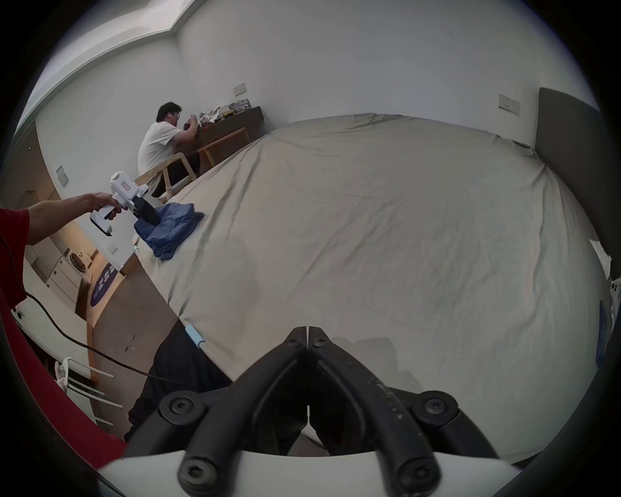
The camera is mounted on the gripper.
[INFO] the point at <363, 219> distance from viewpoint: 32.3 cm.
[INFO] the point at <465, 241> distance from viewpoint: 23.6 cm.
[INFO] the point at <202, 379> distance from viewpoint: 18.4 cm.
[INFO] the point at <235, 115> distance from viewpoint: 120.2 cm.
